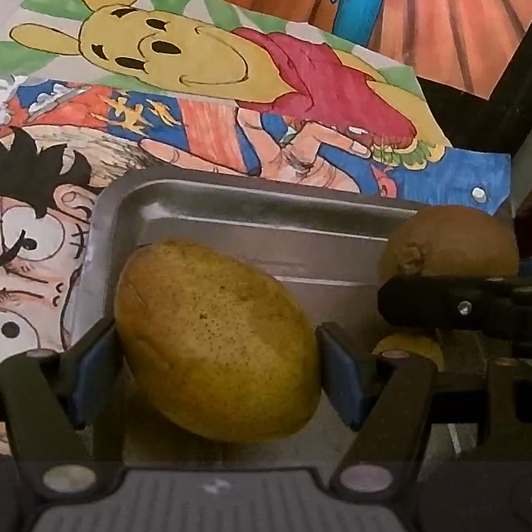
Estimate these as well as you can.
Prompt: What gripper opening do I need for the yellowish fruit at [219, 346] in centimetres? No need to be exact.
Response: 6 cm

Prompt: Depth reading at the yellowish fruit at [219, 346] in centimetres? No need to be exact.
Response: 12 cm

